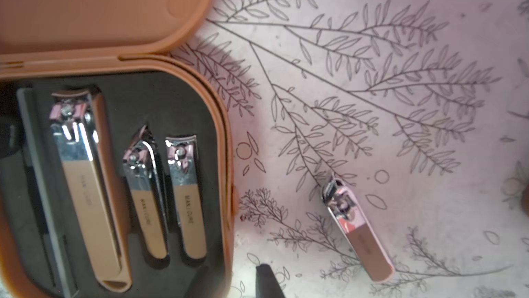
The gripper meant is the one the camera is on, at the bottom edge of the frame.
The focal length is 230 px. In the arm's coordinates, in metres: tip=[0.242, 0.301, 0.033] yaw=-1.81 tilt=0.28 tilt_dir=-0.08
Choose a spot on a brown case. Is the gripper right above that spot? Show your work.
Brown case: at (51, 11)
Where the gripper would land: (234, 272)
Offset right in the image ≈ -0.071 m
Offset up in the image ≈ 0.099 m
Image right, in the arm's axes = (cos(yaw), sin(yaw)) = (cos(-1.81), sin(-1.81)) = (-0.237, -0.972)
Image up, in the arm's axes = (-sin(yaw), cos(yaw)) = (0.972, -0.237)
Move = offset right · image right + offset up · image up = -0.071 · (-0.237, -0.972) + 0.099 · (0.972, -0.237) = (0.113, 0.046) m
Target = tip + move = (0.242, 0.301) + (0.113, 0.046) = (0.355, 0.347) m
Distance to move = √(0.113² + 0.046²) = 0.122 m
Lined up (within 0.02 m)? 0.122 ≥ 0.02, so no
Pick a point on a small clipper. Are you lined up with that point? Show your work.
Small clipper: at (340, 201)
Where the gripper would land: (234, 272)
Offset right in the image ≈ 0.044 m
Offset up in the image ≈ 0.030 m
Image right, in the arm's axes = (cos(yaw), sin(yaw)) = (cos(-1.81), sin(-1.81)) = (-0.237, -0.972)
Image up, in the arm's axes = (-sin(yaw), cos(yaw)) = (0.972, -0.237)
Move = offset right · image right + offset up · image up = 0.044 · (-0.237, -0.972) + 0.030 · (0.972, -0.237) = (0.019, -0.050) m
Target = tip + move = (0.242, 0.301) + (0.019, -0.050) = (0.261, 0.251) m
Distance to move = √(0.019² + (-0.050)²) = 0.053 m
Lined up (within 0.02 m)? 0.053 ≥ 0.02, so no
